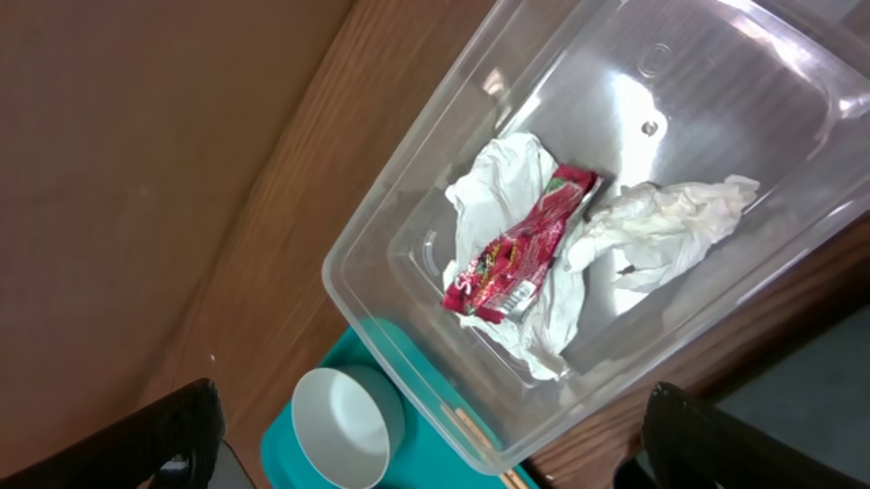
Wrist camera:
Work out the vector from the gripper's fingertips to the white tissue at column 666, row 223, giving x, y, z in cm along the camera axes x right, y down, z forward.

(14.6, -4.7, 17.6)

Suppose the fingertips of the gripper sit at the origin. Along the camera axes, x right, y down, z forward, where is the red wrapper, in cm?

(4.4, -0.1, 21.5)

